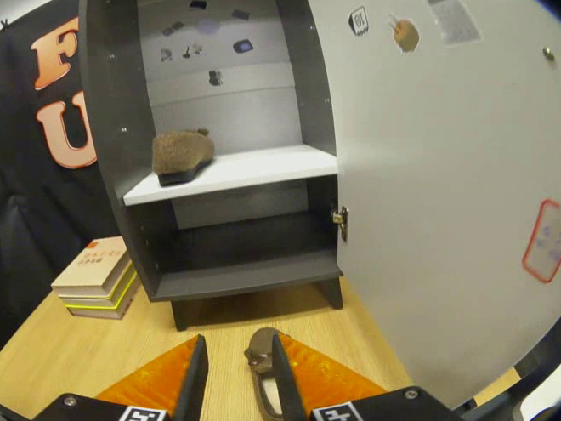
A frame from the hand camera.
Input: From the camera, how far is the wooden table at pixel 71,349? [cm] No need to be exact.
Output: ~39cm
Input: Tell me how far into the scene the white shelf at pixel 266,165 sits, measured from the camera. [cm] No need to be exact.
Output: ~44cm
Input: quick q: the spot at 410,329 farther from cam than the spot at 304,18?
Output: no
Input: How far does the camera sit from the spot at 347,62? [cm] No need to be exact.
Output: ~29cm
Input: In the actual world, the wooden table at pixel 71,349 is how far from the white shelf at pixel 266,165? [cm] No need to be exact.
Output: ~58cm
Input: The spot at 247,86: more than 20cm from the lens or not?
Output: yes
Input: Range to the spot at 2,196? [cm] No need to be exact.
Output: ~61cm
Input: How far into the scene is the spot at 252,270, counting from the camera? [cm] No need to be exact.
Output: ~48cm
